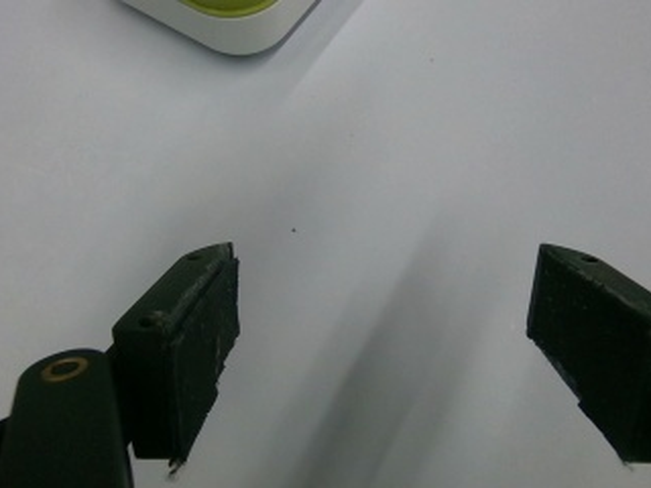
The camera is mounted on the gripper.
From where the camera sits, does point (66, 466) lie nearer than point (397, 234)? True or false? True
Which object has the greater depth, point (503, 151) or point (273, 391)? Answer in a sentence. Comparing point (273, 391) and point (503, 151), the more distant object is point (503, 151).
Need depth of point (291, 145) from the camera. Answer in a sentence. The camera's distance to point (291, 145) comes out to 178 mm.
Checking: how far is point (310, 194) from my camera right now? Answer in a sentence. The picture puts point (310, 194) at a depth of 171 mm.
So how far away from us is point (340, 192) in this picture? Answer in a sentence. The picture puts point (340, 192) at a depth of 171 mm.
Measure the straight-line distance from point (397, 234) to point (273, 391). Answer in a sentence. Going straight from point (397, 234) to point (273, 391) covers 71 mm.
